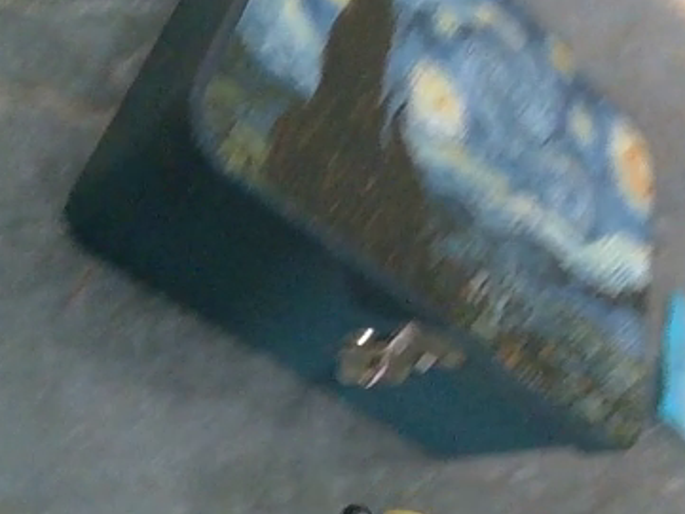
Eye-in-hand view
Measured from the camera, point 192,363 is 22 cm away.
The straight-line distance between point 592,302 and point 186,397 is 13 cm.
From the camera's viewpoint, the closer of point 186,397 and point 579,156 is point 186,397.
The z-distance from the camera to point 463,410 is 23 cm.
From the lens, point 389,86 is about 19 cm away.
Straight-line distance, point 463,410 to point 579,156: 9 cm.
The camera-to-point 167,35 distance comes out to 23 cm.
